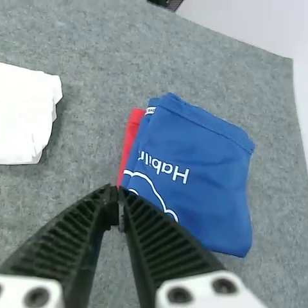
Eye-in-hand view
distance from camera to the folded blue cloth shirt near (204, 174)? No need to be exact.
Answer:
Around 39 cm
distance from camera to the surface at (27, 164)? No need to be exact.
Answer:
Around 34 cm
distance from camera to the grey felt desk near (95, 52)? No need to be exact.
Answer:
Around 44 cm
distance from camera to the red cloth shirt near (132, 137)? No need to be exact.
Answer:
Around 39 cm
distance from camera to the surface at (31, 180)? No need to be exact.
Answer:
Around 33 cm
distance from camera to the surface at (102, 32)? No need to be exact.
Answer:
Around 46 cm
